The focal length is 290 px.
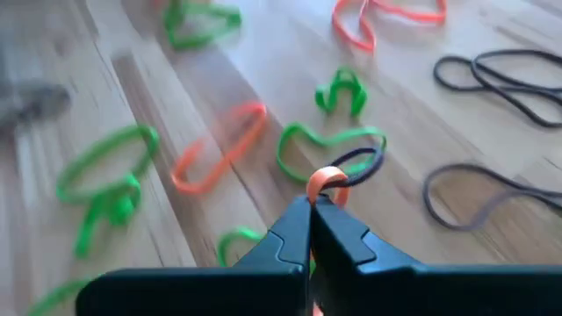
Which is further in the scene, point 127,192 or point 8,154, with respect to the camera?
point 8,154

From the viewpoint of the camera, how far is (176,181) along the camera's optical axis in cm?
18.2

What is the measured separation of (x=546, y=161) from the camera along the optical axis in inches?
6.34

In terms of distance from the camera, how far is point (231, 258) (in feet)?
0.52

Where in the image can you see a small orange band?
[325,179]

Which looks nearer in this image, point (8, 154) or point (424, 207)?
point (424, 207)

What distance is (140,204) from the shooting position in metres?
0.18

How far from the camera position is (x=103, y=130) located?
21.5 centimetres

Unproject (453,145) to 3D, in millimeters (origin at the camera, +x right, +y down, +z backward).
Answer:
(102, -8, -173)

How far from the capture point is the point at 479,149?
17.0cm

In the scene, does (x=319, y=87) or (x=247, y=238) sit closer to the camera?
(x=247, y=238)

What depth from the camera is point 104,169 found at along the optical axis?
0.20 m

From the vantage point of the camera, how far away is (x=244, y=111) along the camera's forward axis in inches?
8.07

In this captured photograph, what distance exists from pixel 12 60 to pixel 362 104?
13.03 inches

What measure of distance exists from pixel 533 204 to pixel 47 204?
295mm

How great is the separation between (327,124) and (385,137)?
0.04 m

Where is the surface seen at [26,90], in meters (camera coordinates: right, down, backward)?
(-0.229, -0.060, -0.248)

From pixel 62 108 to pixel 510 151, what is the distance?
1.068 feet
